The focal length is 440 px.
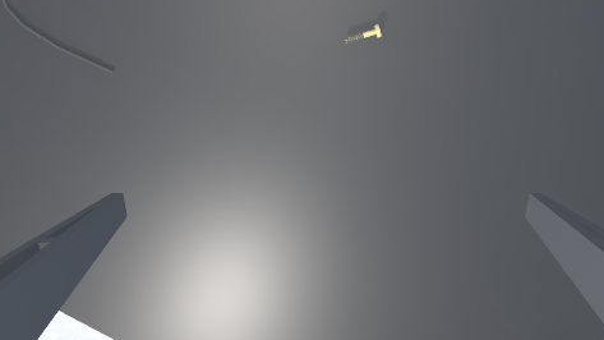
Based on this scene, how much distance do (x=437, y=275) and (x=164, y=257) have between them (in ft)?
0.862

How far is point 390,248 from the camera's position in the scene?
413 millimetres

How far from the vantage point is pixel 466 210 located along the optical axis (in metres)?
0.393

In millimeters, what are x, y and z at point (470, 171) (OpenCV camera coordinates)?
(146, 2, 378)

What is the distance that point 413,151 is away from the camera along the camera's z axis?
374mm

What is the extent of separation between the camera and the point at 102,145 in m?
0.391

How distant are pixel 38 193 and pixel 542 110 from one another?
1.466 feet

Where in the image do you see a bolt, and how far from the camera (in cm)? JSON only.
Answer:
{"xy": [365, 33], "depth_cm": 33.3}

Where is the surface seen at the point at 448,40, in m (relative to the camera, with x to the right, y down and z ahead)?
(0.114, -0.101, 0.337)

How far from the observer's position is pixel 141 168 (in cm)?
39.7

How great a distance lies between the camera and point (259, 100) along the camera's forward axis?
1.199 feet

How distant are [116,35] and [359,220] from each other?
257 millimetres

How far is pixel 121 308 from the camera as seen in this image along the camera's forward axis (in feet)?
1.511

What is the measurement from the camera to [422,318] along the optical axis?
1.452 ft
